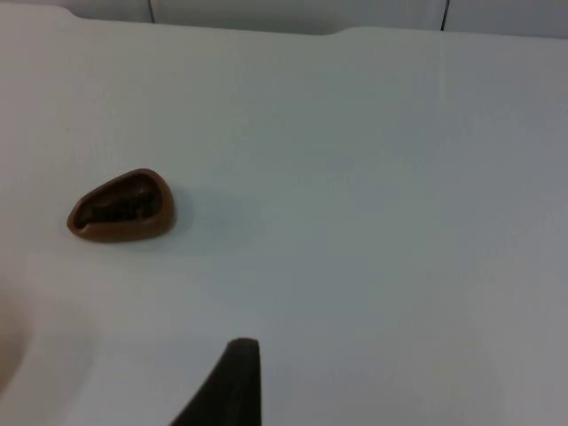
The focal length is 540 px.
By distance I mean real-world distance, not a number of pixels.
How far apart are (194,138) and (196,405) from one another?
0.519 meters

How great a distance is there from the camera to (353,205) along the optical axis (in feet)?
1.699

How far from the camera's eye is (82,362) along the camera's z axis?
421 mm

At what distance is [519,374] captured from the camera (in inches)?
15.97

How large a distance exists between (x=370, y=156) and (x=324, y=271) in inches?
6.08

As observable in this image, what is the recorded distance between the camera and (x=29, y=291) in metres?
0.464

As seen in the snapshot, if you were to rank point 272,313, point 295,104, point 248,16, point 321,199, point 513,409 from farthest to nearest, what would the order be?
point 248,16
point 295,104
point 321,199
point 272,313
point 513,409

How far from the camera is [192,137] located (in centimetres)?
58.7

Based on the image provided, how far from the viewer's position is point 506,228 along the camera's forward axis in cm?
49.5

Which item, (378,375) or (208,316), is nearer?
(378,375)

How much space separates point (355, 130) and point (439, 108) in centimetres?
10.2

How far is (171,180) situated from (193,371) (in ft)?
0.689

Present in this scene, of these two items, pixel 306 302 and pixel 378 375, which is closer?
pixel 378 375

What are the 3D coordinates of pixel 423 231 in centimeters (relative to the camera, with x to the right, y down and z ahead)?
(12.9, 0.3, 49.6)

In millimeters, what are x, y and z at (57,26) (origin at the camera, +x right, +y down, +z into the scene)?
(-305, -274, 738)

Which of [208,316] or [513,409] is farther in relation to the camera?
[208,316]

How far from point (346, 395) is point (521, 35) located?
0.546m

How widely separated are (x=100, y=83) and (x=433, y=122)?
0.390 m

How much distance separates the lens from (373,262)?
1.558ft

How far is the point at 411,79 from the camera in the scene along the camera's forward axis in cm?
64.4

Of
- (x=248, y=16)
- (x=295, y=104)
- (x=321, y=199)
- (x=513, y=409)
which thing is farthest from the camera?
(x=248, y=16)

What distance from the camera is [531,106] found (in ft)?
1.986

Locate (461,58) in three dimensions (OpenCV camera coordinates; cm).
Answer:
(21.9, -20.9, 67.0)
